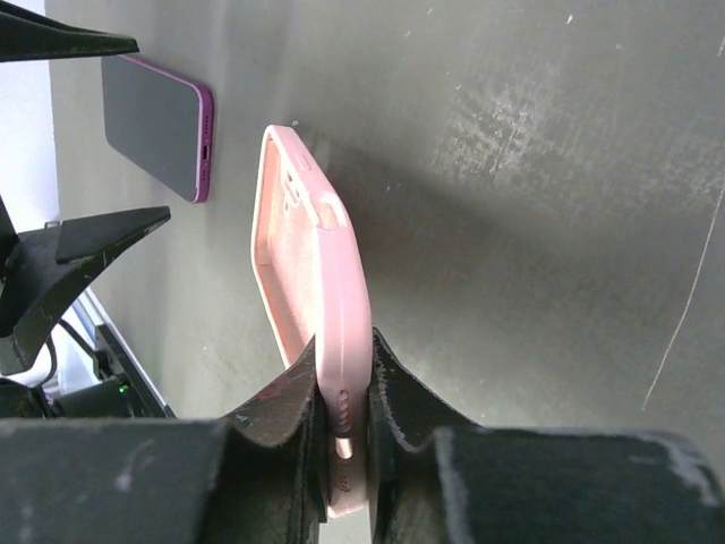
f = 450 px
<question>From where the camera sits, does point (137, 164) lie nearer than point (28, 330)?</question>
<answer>No.</answer>
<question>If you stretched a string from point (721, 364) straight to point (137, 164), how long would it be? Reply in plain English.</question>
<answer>The straight-line distance between point (721, 364) and point (137, 164) is 34.7 cm.</answer>
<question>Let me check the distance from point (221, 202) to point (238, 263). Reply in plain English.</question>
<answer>The segment joining point (221, 202) and point (238, 263) has a length of 3.8 cm.</answer>
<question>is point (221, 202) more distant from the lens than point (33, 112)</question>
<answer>No.</answer>
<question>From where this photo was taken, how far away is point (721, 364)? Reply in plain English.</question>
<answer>From the look of it, point (721, 364) is 11.1 cm from the camera.</answer>
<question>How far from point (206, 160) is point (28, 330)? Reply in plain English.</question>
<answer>The actual distance between point (28, 330) and point (206, 160) is close to 12.9 cm.</answer>
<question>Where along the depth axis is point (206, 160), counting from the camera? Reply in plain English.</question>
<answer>Point (206, 160) sits 26.3 cm from the camera.</answer>
